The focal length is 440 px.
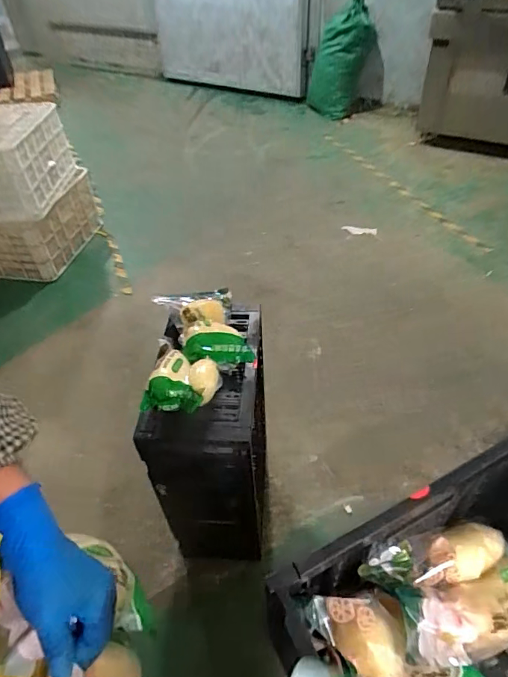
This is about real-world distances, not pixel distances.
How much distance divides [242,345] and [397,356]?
1.030 meters

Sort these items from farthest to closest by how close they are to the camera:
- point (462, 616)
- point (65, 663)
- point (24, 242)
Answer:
point (24, 242) > point (462, 616) > point (65, 663)

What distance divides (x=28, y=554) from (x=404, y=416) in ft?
4.605

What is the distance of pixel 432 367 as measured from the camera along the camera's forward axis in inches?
67.74

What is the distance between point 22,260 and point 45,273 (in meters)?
0.148

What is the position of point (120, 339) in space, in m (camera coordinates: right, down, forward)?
(-0.623, 0.005, 2.073)

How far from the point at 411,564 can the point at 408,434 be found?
3.448 ft

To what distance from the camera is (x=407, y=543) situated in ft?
1.806

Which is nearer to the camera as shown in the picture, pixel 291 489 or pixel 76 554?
pixel 76 554

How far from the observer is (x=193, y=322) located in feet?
3.257

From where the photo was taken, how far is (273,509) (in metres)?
1.352

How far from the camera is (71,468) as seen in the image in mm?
1475

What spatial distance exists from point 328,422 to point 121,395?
2.906 feet

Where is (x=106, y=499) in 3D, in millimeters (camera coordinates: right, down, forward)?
(-470, 513, 1413)

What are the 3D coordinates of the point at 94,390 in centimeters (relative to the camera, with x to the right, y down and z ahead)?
(-69.9, 22.8, 194.3)

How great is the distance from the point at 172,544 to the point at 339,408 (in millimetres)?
738

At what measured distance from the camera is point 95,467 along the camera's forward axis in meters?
1.487

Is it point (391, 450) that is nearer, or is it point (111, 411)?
point (391, 450)

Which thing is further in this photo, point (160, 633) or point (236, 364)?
point (160, 633)

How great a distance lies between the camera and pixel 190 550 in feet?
4.122

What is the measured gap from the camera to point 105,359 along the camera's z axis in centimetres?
201.3

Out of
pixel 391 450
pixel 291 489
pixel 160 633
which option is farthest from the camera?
pixel 391 450

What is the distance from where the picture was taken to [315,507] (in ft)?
4.389
